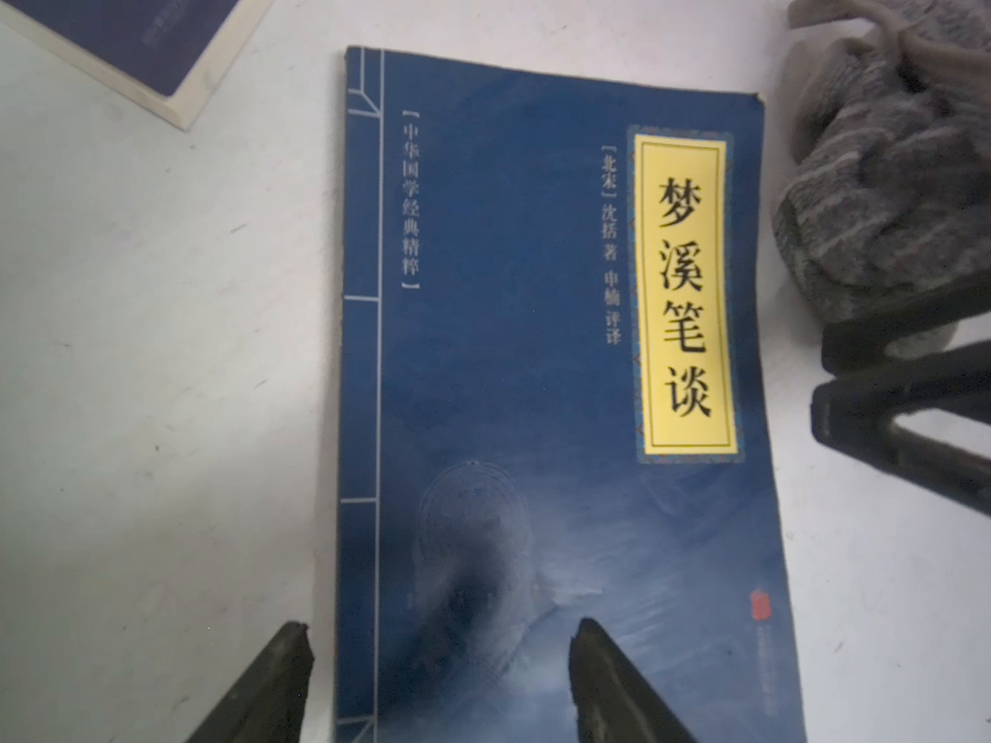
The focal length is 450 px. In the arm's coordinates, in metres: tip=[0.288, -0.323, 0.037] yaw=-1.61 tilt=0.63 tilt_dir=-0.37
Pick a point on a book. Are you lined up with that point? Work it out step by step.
Book: at (559, 489)
Going straight down, the gripper lands at: (418, 593)
Gap right in the picture ~ 0.044 m
Gap up in the picture ~ 0.027 m
Picture right, in the arm's axes = (cos(yaw), sin(yaw)) = (cos(-1.61), sin(-1.61)) = (-0.039, -0.999)
Picture up, in the arm's axes = (-sin(yaw), cos(yaw)) = (0.999, -0.039)
Move = gap right * picture right + gap up * picture up = 0.044 * (-0.039, -0.999) + 0.027 * (0.999, -0.039) = (0.025, -0.045) m
Goal = tip + move = (0.288, -0.323) + (0.025, -0.045) = (0.313, -0.368) m
Length of the move = sqrt(0.025**2 + (-0.045)**2) = 0.051 m
Lined up (within 0.02 m)? 0.051 >= 0.02, so no
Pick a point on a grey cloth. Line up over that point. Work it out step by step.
Grey cloth: at (938, 136)
Going straight down, the gripper lands at: (418, 593)
Gap right in the picture ~ 0.149 m
Gap up in the picture ~ 0.125 m
Picture right, in the arm's axes = (cos(yaw), sin(yaw)) = (cos(-1.61), sin(-1.61)) = (-0.039, -0.999)
Picture up, in the arm's axes = (-sin(yaw), cos(yaw)) = (0.999, -0.039)
Move = gap right * picture right + gap up * picture up = 0.149 * (-0.039, -0.999) + 0.125 * (0.999, -0.039) = (0.119, -0.154) m
Goal = tip + move = (0.288, -0.323) + (0.119, -0.154) = (0.407, -0.477) m
Length of the move = sqrt(0.119**2 + (-0.154)**2) = 0.195 m
Lined up to begin with (within 0.02 m)? 0.195 >= 0.02, so no
